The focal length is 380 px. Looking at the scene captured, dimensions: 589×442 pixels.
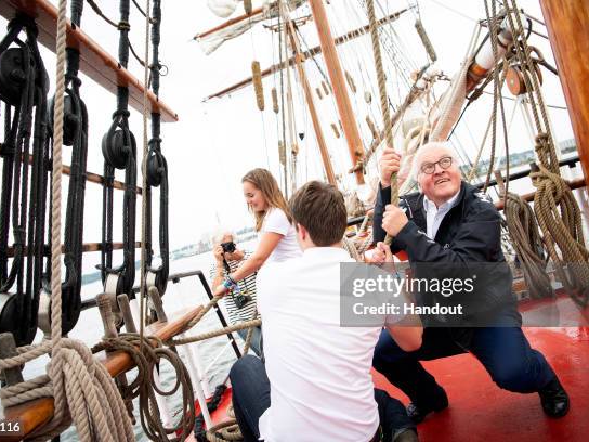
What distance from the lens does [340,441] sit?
3.28 feet

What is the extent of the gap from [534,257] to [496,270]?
0.92 m

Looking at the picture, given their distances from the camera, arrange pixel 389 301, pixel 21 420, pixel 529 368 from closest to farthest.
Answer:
pixel 21 420, pixel 389 301, pixel 529 368

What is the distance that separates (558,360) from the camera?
1902 mm

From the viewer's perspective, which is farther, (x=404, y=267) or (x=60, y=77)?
(x=404, y=267)

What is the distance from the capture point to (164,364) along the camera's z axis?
761cm

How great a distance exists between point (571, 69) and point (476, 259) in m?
0.82

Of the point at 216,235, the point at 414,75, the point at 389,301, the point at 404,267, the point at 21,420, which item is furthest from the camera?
the point at 414,75

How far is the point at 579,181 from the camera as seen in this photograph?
2382mm

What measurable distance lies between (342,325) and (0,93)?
1288mm

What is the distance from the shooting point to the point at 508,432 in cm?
142

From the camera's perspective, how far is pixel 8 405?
0.83m

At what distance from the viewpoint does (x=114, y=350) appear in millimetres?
1216

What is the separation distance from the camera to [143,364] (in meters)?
1.22

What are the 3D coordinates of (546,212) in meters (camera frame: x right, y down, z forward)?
(1.23, -0.04, 1.91)

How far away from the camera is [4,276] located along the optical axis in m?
1.18

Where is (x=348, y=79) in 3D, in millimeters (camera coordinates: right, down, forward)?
(1562, -4136, 11160)

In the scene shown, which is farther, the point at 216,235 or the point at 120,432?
the point at 216,235

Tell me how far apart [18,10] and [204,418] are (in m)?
2.17

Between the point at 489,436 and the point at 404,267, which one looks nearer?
the point at 489,436

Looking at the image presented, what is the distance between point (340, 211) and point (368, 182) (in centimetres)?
488

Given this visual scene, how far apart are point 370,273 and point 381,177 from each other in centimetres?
51

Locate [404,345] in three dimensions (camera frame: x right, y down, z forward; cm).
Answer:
(34, 38, 119)
